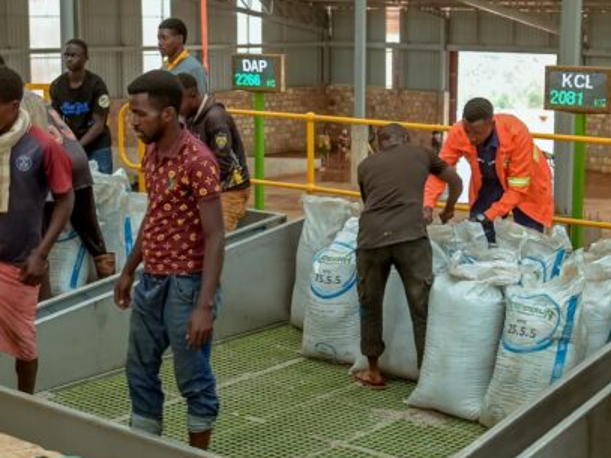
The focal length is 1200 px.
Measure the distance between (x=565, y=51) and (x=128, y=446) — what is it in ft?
30.0

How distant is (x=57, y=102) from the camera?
8.25 meters

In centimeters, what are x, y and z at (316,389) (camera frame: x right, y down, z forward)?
(6, 84, 631)

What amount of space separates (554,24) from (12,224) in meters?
22.2

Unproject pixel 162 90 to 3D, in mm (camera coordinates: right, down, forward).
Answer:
(-538, -523, 4620)

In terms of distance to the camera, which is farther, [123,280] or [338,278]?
[338,278]

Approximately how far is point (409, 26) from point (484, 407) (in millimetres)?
24807

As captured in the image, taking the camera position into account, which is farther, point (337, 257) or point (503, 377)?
point (337, 257)

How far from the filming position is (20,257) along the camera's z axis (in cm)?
545

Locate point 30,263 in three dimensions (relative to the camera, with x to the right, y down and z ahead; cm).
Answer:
(-119, 15, 537)

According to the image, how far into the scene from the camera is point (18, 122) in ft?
17.5

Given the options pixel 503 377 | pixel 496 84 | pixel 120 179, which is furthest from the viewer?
pixel 496 84

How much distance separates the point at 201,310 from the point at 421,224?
1704 millimetres

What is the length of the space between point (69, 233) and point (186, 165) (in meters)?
2.85

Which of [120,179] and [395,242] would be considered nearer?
[395,242]

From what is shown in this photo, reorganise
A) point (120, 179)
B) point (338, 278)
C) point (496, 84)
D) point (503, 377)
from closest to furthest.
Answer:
point (503, 377)
point (338, 278)
point (120, 179)
point (496, 84)

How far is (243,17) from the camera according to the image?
29.7 m

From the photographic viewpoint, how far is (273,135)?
3053cm

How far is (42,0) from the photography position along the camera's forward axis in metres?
25.4

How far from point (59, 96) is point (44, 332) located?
8.04ft

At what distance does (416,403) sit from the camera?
5922 mm

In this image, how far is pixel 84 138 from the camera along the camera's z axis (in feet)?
26.6

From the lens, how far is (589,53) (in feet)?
87.6
